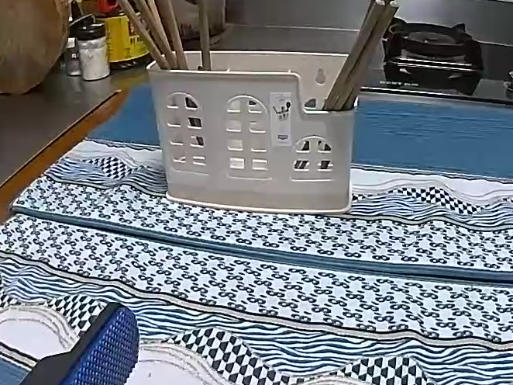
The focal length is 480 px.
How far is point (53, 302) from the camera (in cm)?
34.8
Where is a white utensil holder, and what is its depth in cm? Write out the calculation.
Pixel: (248, 137)
Opposite edges: (158, 129), (353, 133)
Apparent span = √((353 − 158)² + (133 − 129)²) = 195 px
Physical span ≈ 18.6 cm
Distance from the camera = focal length × physical span / apparent span = 480 × 18.6 / 195 = 45.8 cm
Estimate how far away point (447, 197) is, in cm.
48.7
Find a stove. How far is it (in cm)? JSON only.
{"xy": [428, 59], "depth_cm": 95.7}
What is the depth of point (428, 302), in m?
0.370
